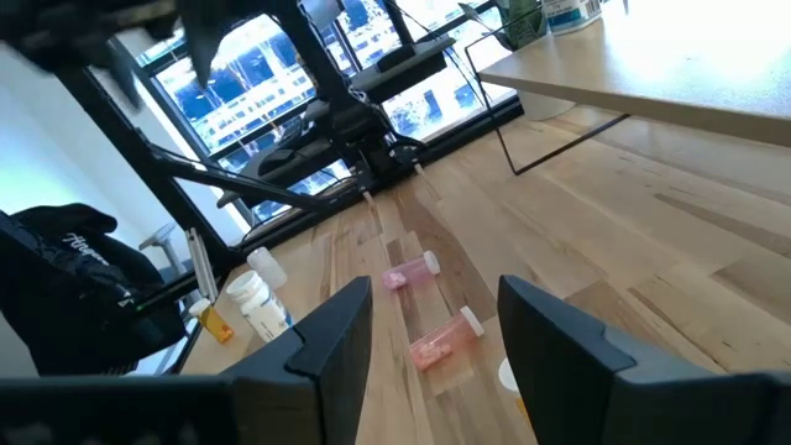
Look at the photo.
If someone looked at this image through the back of the sheet, on which side of the white bottle at (251,294) would they see the round white cap at (503,382), right or left?
[A] right [B] left
[B]

Suppose the round white cap at (503,382) stays put and the white bottle at (251,294) gets nudged away from it. Seen from the camera, does the white bottle at (251,294) slide left or right?
[A] left [B] right
[A]

